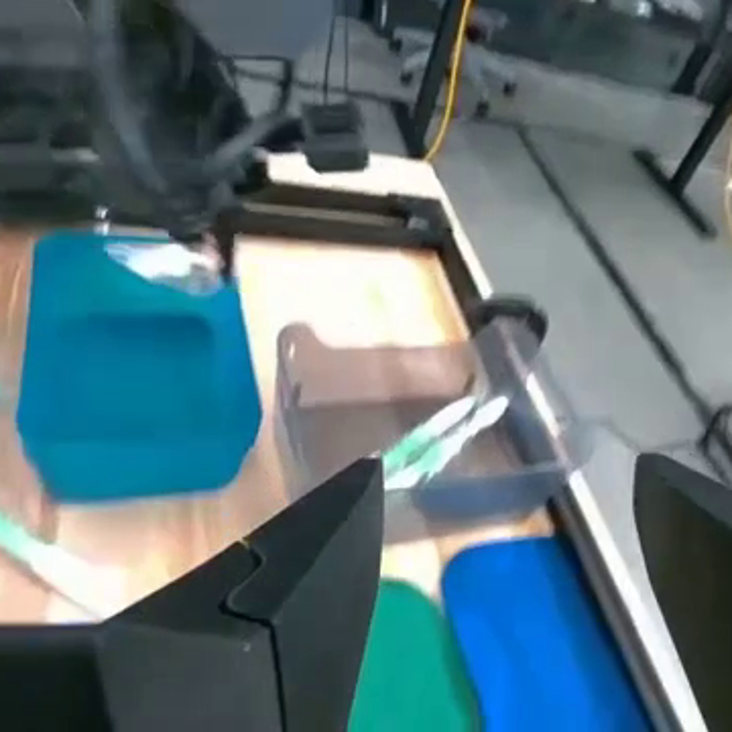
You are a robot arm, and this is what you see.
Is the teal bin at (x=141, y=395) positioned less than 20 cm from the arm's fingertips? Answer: No
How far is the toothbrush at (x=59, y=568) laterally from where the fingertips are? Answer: 22.9 cm to the left
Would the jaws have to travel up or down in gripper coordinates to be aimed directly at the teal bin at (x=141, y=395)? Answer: Down
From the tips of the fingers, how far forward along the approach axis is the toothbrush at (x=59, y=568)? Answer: 19.8 cm
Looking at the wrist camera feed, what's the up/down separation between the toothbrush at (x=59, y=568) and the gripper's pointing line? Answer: 17.4 cm down
